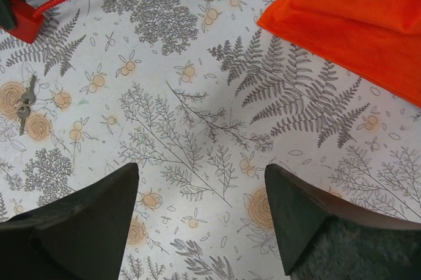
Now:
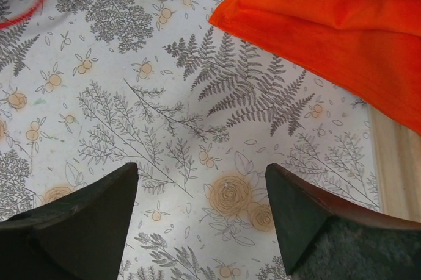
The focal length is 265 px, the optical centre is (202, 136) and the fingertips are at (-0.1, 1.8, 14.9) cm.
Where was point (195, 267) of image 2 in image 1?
[231, 278]
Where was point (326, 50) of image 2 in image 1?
[387, 56]
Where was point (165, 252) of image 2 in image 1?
[201, 260]
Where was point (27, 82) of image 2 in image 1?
[72, 82]
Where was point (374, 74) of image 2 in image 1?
out of view
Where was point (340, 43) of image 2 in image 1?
[405, 49]
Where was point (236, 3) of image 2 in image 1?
[288, 5]
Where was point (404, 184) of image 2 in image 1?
out of view
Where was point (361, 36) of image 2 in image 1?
out of view
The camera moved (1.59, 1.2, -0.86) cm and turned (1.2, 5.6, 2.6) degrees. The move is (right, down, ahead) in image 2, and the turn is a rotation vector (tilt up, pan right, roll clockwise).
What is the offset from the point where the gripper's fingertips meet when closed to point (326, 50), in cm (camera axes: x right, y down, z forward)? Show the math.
Match in image 1: (387, 56)
Lens distortion: small
Without the rotation = (387, 56) rotated by (-1.2, -5.6, -2.6) degrees = (347, 59)
Shift in x = 347 - 326 = 21 px
Pixels from centre = 347 - 202 = 145 px
Depth = (focal length · move right - pixels from centre · move ahead) / shift = (265 · 1.59 - 145 · (-0.86)) / 21 = (421.35 - (-124.7)) / 21 = 546.05 / 21 = 26.0 cm
Right of the camera ≈ 12.2 cm
Down from the camera ≈ -8.6 cm
Offset = (right, down, depth) - fingertips = (12.2, -8.6, 26.0) - (-0.1, 1.8, 14.9) = (12.3, -10.4, 11.1) cm
Between the fingers? no
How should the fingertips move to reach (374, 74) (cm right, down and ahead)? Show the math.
Match in image 1: out of view, so can't triangulate
Estimated depth ≈ 23.5 cm
Right of the camera ≈ 15.4 cm
Down from the camera ≈ -5.6 cm
Offset = (right, down, depth) - fingertips = (15.4, -5.6, 23.5) - (-0.1, 1.8, 14.9) = (15.5, -7.4, 8.6) cm
Between the fingers? no
